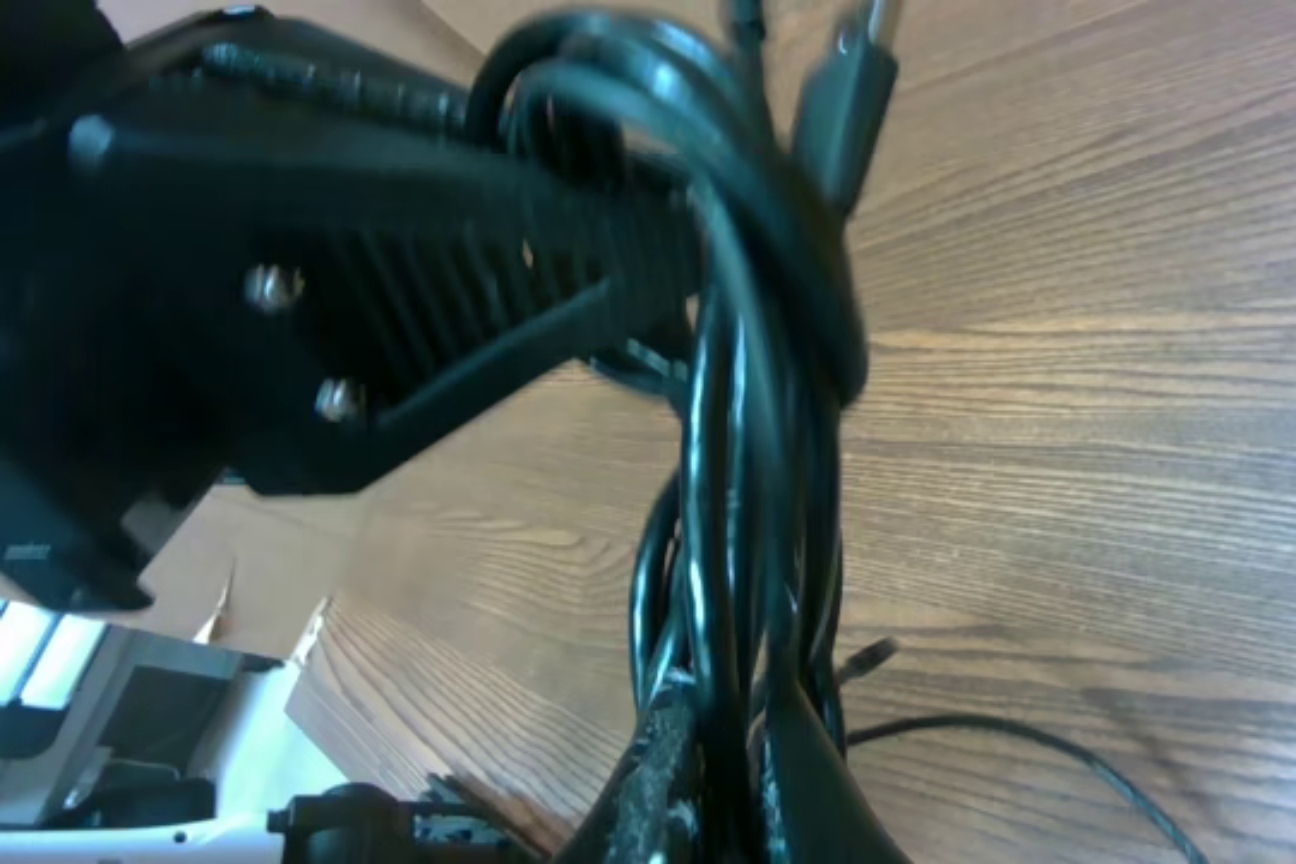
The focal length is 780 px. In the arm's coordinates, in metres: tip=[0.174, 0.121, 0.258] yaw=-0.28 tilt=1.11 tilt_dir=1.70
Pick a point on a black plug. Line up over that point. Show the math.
Black plug: pixel (846, 94)
Where the gripper would land: (754, 713)
Gap right in the image: about 0.032 m
Gap up in the image: about 0.067 m
Image right, in the arm's axes = (cos(yaw), sin(yaw)) = (cos(-0.28), sin(-0.28)) = (0.961, -0.276)
Image up, in the arm's axes = (-sin(yaw), cos(yaw)) = (0.276, 0.961)
Move = gap right * image right + gap up * image up = 0.032 * (0.961, -0.276) + 0.067 * (0.276, 0.961) = (0.049, 0.056) m
New position = tip + move = (0.174, 0.121) + (0.049, 0.056) = (0.223, 0.177) m
Distance to move = sqrt(0.049^2 + 0.056^2) = 0.074 m
Lined up already (within 0.02 m)? 0.074 >= 0.02, so no
